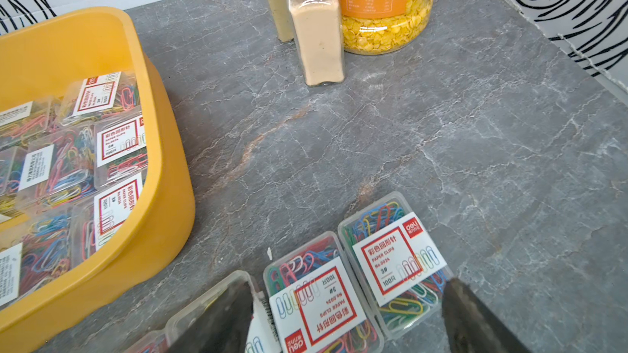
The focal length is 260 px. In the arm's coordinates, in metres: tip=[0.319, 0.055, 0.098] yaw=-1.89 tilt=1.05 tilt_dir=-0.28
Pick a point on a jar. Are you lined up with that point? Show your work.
Jar: at (384, 23)
Where the gripper would land if lowered straight down: (355, 305)
Offset right in the image: about 0.032 m
Offset up in the image: about 0.222 m
Image right, in the arm's axes = (cos(yaw), sin(yaw)) = (cos(-1.89), sin(-1.89)) = (-0.314, -0.949)
Image up, in the arm's axes = (-sin(yaw), cos(yaw)) = (0.949, -0.314)
Move = offset right * image right + offset up * image up = 0.032 * (-0.314, -0.949) + 0.222 * (0.949, -0.314) = (0.201, -0.100) m
New position = tip + move = (0.319, 0.055) + (0.201, -0.100) = (0.520, -0.045) m
Distance to move = sqrt(0.201^2 + (-0.100)^2) = 0.225 m
Lined up (within 0.02 m)? 0.225 >= 0.02, so no
